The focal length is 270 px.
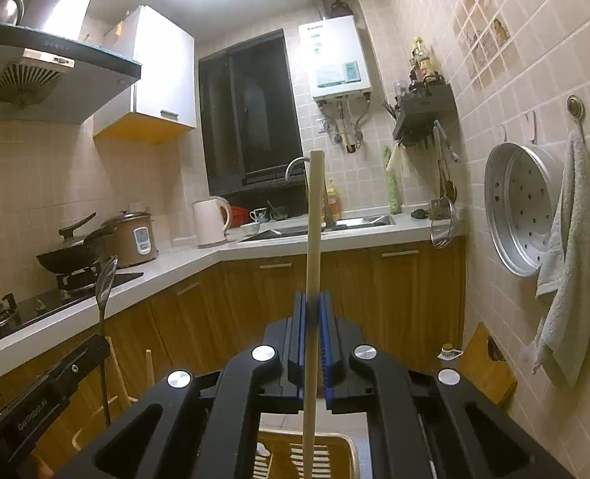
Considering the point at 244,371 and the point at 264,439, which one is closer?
the point at 244,371

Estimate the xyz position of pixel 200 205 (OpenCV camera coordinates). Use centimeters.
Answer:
(-48.1, -16.9, 131.3)

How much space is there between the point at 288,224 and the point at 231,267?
1.752 feet

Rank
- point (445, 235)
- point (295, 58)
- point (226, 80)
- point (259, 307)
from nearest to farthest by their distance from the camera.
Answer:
point (445, 235) < point (259, 307) < point (295, 58) < point (226, 80)

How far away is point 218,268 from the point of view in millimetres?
1199

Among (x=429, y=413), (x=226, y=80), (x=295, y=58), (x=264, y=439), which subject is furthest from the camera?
(x=226, y=80)

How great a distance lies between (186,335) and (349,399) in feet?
3.31

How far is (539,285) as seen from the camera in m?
0.29

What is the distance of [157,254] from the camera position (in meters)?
1.40

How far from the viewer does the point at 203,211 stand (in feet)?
4.31

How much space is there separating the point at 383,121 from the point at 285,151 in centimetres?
64.6

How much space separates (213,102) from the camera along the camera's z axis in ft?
5.82

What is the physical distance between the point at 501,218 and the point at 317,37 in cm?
147.7

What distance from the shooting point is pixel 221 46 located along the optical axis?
1.62 m

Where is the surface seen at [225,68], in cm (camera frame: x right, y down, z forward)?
(-53.9, -127.5, 168.5)

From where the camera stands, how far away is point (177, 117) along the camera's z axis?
1.29 meters

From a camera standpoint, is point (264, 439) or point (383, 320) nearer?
point (264, 439)

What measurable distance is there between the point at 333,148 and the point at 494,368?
140.2cm

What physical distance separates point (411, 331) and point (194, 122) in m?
1.62

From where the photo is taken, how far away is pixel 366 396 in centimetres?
6.6

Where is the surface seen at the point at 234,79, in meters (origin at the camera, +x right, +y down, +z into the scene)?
(-0.455, -1.151, 1.678)

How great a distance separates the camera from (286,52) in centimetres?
150.4

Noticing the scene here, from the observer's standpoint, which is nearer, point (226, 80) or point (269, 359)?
point (269, 359)
